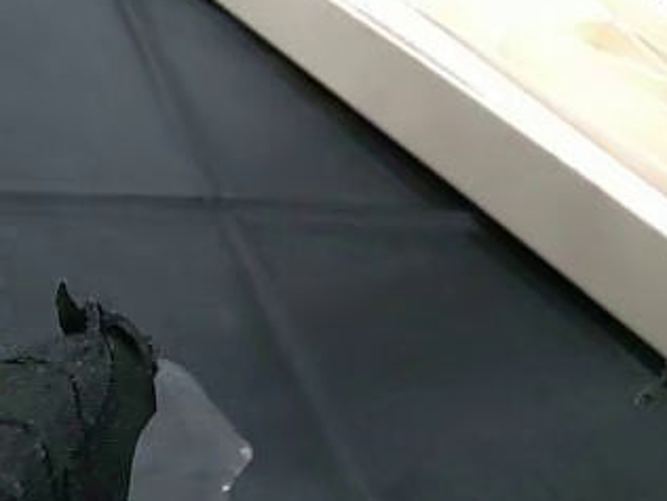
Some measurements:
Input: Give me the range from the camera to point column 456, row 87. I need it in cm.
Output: Point column 456, row 87 sits about 31.8 centimeters away.
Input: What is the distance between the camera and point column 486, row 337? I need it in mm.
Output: Its depth is about 267 millimeters.
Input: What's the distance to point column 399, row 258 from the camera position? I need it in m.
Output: Point column 399, row 258 sits about 0.289 meters away.
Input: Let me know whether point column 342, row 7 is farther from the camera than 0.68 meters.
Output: no
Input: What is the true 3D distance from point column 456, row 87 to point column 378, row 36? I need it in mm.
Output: ~43 millimeters
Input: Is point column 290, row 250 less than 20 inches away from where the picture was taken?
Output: yes
